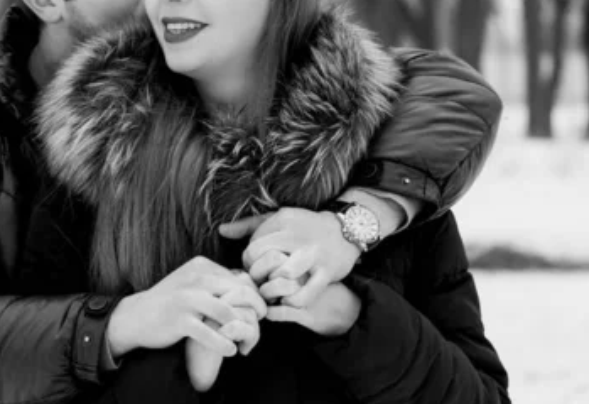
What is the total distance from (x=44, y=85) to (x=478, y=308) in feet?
2.97

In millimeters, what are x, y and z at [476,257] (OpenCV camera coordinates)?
(1600, 488, 10681)

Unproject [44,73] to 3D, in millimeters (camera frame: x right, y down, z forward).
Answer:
(-490, -251, 2342)

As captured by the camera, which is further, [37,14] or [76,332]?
[37,14]

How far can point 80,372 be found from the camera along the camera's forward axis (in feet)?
5.80

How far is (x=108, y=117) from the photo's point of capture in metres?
1.92

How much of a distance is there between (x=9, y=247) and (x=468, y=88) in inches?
32.5

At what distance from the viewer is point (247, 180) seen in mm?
1870

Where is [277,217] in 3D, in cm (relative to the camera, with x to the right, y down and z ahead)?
(-3, 2, 182)

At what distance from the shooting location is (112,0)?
2.32 meters

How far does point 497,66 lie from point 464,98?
4610cm

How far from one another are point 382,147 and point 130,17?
55 cm

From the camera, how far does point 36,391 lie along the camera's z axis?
1780 mm

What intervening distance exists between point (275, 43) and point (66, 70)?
36 centimetres

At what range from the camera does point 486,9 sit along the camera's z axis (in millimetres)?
24258

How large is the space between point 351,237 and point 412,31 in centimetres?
1572

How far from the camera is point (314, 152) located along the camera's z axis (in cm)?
188

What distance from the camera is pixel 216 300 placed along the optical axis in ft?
5.52

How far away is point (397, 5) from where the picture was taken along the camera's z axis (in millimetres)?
17056

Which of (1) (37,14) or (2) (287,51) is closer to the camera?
(2) (287,51)
